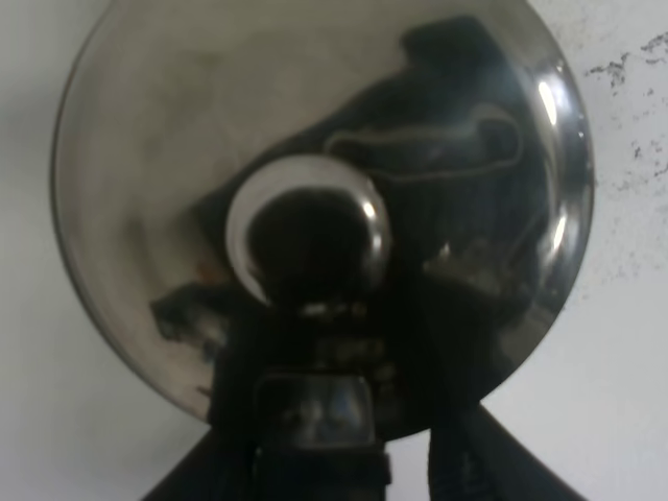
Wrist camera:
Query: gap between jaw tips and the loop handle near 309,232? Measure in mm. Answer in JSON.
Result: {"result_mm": 43}
